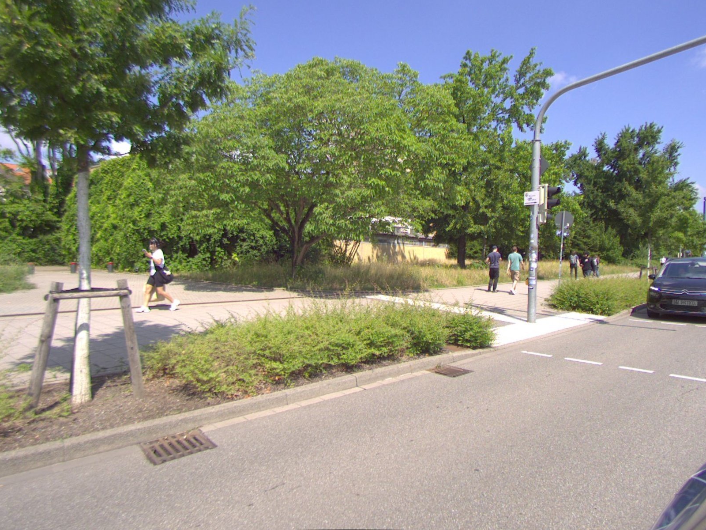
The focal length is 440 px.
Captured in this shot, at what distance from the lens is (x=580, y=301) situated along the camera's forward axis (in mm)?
12711

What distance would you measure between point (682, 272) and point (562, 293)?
3.51 metres

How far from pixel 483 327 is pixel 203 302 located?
707 cm

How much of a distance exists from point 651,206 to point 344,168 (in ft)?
50.9

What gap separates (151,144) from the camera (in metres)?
4.31

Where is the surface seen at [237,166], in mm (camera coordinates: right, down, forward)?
(-3428, -2807, 12932)

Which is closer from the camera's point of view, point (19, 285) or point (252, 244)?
point (19, 285)

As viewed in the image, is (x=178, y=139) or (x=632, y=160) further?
(x=632, y=160)

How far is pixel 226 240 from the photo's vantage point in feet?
76.1

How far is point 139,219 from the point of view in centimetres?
2029

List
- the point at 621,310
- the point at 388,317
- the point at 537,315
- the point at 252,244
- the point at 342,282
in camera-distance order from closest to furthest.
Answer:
the point at 388,317 → the point at 537,315 → the point at 621,310 → the point at 342,282 → the point at 252,244

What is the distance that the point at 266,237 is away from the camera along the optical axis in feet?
75.0

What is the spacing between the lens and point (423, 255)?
140 ft

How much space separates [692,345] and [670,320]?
366 cm

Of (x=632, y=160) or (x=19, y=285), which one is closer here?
(x=19, y=285)

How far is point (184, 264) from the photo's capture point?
20.2m

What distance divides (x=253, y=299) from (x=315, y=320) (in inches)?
242

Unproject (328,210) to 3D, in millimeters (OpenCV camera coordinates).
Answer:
(-665, -1454, 12046)

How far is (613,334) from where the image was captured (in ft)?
29.5

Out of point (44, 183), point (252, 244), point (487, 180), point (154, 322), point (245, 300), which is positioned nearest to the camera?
point (154, 322)

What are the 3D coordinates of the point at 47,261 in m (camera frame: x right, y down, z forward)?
(-20.97, -0.23, 30.12)

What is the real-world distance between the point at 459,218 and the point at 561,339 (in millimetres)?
17671

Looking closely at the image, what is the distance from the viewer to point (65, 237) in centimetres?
2439
